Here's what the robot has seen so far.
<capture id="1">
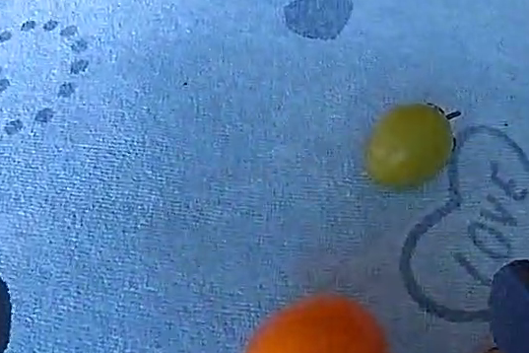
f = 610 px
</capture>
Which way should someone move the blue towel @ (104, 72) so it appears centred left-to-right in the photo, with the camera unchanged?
Right.
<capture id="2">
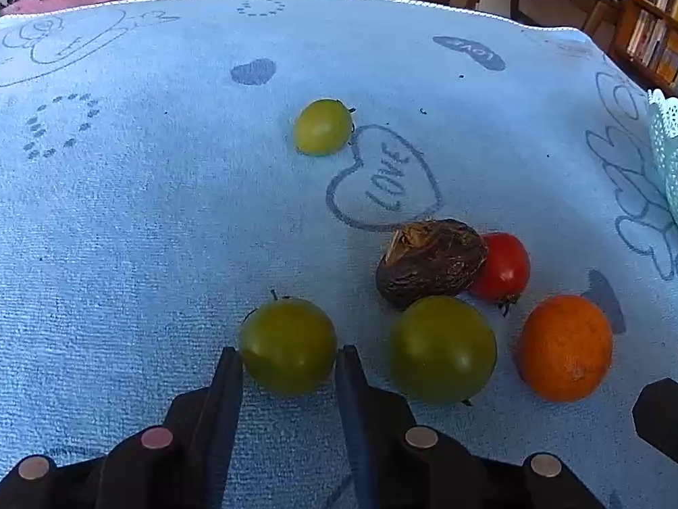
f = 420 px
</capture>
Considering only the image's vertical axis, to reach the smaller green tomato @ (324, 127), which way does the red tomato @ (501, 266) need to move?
Up.
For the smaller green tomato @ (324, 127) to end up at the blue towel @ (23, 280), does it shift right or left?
Left.
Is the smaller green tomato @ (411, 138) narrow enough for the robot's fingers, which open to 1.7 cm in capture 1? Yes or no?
No.
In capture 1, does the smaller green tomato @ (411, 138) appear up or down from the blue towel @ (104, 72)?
Down.
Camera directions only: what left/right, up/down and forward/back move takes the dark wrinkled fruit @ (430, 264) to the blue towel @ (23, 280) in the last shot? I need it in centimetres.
Left: 15.4 cm, down: 0.8 cm and forward: 1.1 cm.
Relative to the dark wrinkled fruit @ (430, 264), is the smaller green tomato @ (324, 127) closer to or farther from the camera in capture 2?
Farther.
